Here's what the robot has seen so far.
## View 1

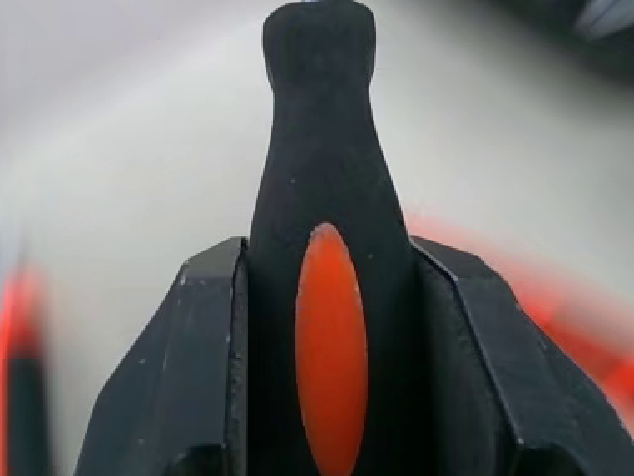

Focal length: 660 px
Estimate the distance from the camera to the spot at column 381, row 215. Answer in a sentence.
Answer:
The spot at column 381, row 215 has a depth from the camera of 8.2 cm.
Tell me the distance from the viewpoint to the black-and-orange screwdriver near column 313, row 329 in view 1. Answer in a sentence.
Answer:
The camera sees the black-and-orange screwdriver near column 313, row 329 in view 1 at a depth of 7.6 cm.
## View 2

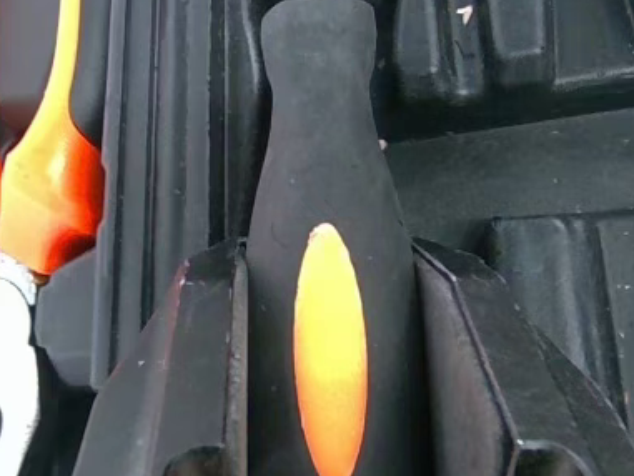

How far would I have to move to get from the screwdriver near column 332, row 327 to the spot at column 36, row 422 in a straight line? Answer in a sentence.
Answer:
From the screwdriver near column 332, row 327 to the spot at column 36, row 422 it is 6.2 cm.
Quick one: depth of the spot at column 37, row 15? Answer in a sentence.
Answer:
In camera coordinates, the spot at column 37, row 15 has a depth of 13.3 cm.
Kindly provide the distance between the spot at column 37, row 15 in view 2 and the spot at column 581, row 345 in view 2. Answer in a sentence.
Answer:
Taking depth into account, the spot at column 37, row 15 in view 2 and the spot at column 581, row 345 in view 2 are 12.0 cm apart.
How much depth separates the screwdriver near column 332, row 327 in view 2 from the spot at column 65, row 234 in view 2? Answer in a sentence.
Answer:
The spot at column 65, row 234 in view 2 is farther from the camera than the screwdriver near column 332, row 327 in view 2 by 3.8 cm.
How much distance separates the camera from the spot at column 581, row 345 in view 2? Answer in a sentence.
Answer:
In camera coordinates, the spot at column 581, row 345 in view 2 has a depth of 9.4 cm.
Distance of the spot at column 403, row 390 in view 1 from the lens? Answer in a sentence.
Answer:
The spot at column 403, row 390 in view 1 has a depth from the camera of 7.7 cm.
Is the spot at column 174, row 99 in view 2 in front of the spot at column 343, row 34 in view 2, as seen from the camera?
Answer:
No
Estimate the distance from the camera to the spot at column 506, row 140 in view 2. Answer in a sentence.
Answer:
The camera is separated from the spot at column 506, row 140 in view 2 by 11.4 cm.
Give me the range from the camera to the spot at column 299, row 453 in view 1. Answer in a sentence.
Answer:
The spot at column 299, row 453 in view 1 is at a depth of 7.4 cm.
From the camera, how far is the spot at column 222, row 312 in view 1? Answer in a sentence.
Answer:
Seen from the camera, the spot at column 222, row 312 in view 1 lies at a depth of 7.1 cm.
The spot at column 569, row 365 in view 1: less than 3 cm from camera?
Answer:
No
